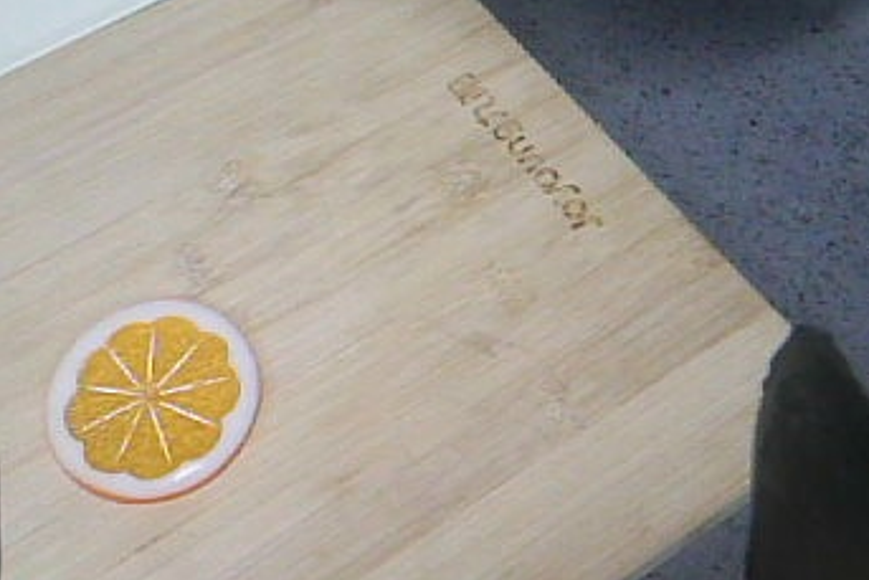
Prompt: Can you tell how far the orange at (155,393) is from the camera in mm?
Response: 331

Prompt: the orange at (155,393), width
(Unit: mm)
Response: 55

